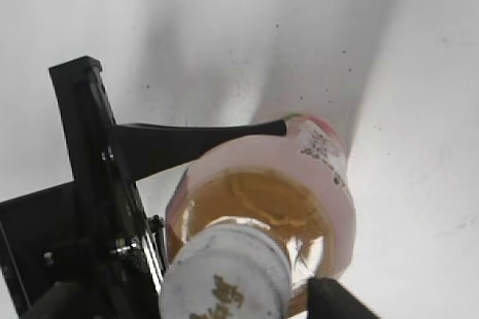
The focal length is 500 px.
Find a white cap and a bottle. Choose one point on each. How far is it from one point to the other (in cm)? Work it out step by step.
White cap: pixel (226, 288), depth ≈ 10.5 cm
Bottle: pixel (261, 215), depth ≈ 13.5 cm
Gap in the image plane ≈ 1.9 cm
Depth gap = 13.5 - 10.5 = 3.0 cm
Total distance = sqrt(gap in the image plane^2 + depth gap^2) = sqrt(1.9^2 + 3.0^2) = 3.6 cm
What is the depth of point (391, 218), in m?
0.304
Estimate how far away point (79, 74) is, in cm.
20.7
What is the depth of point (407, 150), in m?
0.292
